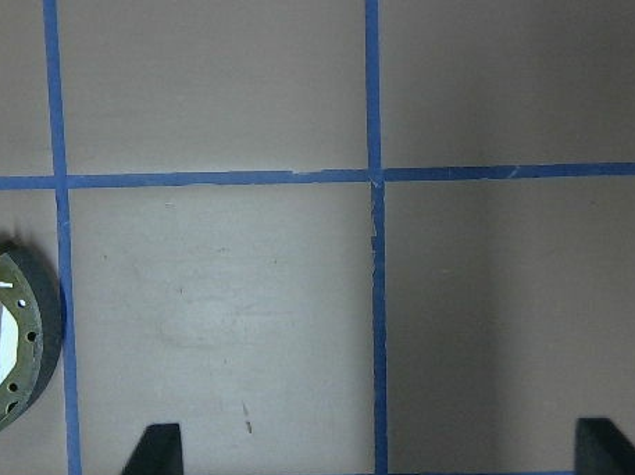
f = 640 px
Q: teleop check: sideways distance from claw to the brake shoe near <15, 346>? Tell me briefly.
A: That's 25 cm left.
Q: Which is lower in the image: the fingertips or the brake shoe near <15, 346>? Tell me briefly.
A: The fingertips are lower in the image.
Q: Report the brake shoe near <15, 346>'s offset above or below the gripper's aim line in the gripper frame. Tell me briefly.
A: It's 9 cm down in the gripper's frame.
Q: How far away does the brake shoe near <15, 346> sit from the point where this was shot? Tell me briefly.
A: Maybe 48 cm.
